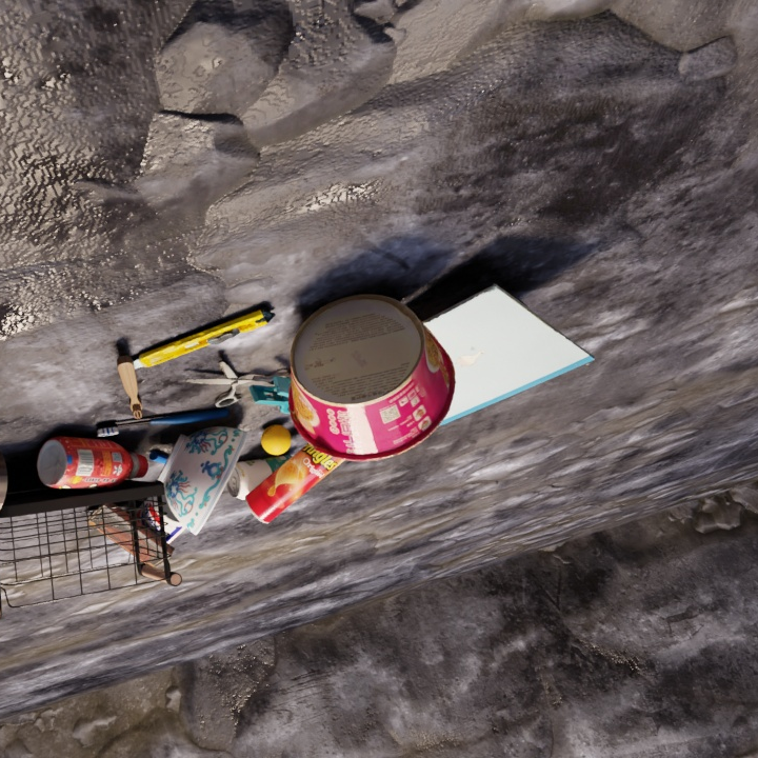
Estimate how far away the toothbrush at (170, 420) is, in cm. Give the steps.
Edges: (96, 430), (229, 412)
Actual span parallel to the image plane ≈ 16.0 cm
Apparent span = √((229 − 96)² + (430 − 412)²) = 134 px
Focal length ≈ 970 px
Distance = focal length × actual span ÷ apparent span = 970 × 16.0 ÷ 134 = 115.8 cm
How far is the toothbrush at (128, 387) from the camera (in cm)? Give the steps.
Edges: (122, 356), (142, 417)
Actual span parallel to the image plane ≈ 6.7 cm
Apparent span = √((142 − 122)² + (417 − 356)²) = 64 px
Distance = focal length × actual span ÷ apparent span = 970 × 6.7 ÷ 64 = 101.5 cm
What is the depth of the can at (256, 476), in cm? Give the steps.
Edges: (237, 499), (284, 455)
Actual span parallel to the image plane ≈ 9.3 cm
Apparent span = √((284 − 237)² + (499 − 455)²) = 64 px
Distance = focal length × actual span ÷ apparent span = 970 × 9.3 ÷ 64 = 141.0 cm
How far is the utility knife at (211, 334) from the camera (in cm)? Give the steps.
Edges: (134, 363), (272, 312)
Actual span parallel to the image plane ≈ 15.0 cm
Apparent span = √((272 − 134)² + (363 − 312)²) = 147 px
Distance = focal length × actual span ÷ apparent span = 970 × 15.0 ÷ 147 = 99.0 cm
